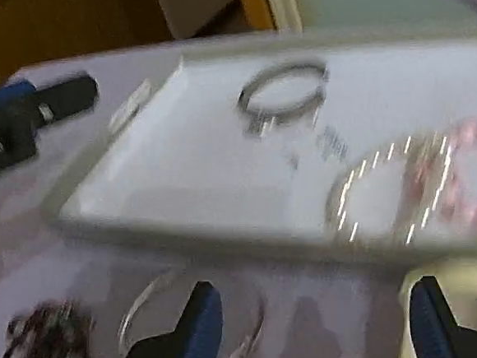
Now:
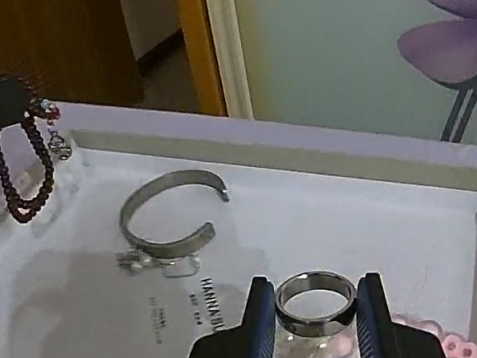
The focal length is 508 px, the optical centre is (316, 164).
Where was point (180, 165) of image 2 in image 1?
[282, 60]
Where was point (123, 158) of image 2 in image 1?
[229, 65]
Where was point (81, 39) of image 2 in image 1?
[123, 31]
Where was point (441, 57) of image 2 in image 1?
out of view
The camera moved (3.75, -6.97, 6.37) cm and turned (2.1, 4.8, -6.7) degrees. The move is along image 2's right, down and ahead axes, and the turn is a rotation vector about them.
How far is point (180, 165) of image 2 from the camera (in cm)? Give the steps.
In image 1: (282, 60)
Lens distortion: small
Without the rotation = (282, 60) rotated by (-2.1, -4.8, 6.7) degrees = (251, 73)
Parallax in y = 73 - 165 = -92 px
Pixels from centre = 73 - 164 = -91 px
Depth = (focal length × move down - pixels from centre × move ahead) / parallax = (508 × (-6.97) - (-91) × 6.37) / (-92) = (-3540.76 - (-579.67)) / (-92) = -2961.09 / (-92) = 32.2 cm
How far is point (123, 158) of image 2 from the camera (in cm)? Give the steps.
In image 1: (229, 65)
Lens distortion: too large to triangulate
Estimated depth ≈ 32.7 cm
